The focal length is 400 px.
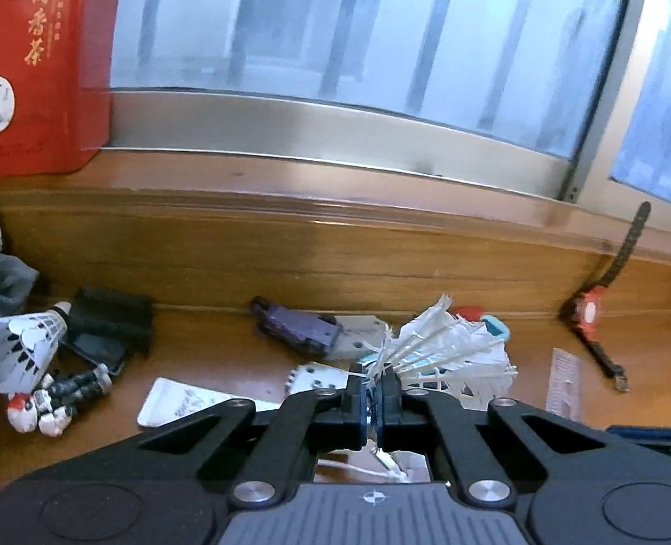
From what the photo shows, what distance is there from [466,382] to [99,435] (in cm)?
20.8

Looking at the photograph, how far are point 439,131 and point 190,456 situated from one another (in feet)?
1.370

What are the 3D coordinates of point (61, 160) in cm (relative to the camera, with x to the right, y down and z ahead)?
(-22.0, -8.8, 25.5)

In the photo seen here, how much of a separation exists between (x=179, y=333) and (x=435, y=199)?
0.239 meters

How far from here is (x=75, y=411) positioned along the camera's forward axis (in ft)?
0.651

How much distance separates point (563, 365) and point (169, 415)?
0.333 m

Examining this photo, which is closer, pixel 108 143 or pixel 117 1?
pixel 117 1

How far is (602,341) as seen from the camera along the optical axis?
1.207ft

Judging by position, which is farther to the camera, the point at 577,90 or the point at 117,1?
the point at 577,90

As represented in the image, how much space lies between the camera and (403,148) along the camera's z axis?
0.418 m

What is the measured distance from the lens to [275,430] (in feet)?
0.273

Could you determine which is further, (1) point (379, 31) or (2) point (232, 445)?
(1) point (379, 31)

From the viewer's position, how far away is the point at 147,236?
265 mm

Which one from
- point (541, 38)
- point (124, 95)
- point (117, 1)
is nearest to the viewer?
point (117, 1)

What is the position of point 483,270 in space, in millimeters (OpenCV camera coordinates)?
(130, -2, 337)

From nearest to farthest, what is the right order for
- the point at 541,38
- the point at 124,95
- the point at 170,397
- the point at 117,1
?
the point at 170,397 < the point at 117,1 < the point at 124,95 < the point at 541,38

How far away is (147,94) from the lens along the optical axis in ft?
1.096

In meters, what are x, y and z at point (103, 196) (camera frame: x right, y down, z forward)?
(-0.167, -0.054, 0.250)

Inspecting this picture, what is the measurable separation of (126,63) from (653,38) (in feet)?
2.155

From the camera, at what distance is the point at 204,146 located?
37.0 centimetres

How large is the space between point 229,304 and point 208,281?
0.026 metres

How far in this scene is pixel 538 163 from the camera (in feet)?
1.476

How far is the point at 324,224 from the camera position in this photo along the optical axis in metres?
0.287
